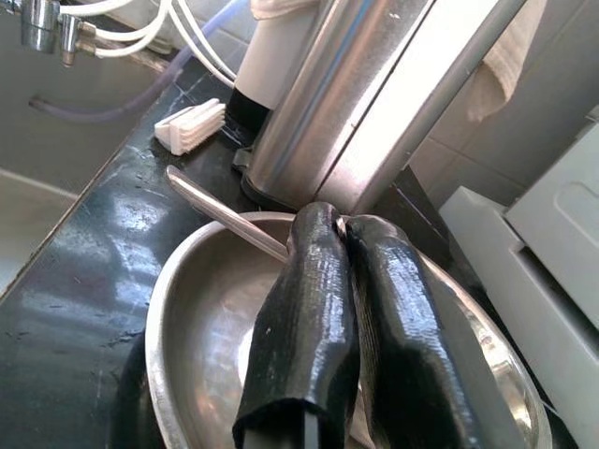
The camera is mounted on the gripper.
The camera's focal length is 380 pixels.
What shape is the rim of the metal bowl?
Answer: The rim of the bowl is round.
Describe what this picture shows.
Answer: Black gripper fingers reach over a metal bowl with a metal handle sticking out of it, on a dark counter beside a sink.
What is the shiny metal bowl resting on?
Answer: The black countertop
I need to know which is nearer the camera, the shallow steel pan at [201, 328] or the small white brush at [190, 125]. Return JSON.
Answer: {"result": "shallow steel pan"}
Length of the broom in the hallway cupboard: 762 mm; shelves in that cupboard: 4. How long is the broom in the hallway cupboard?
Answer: 762 mm
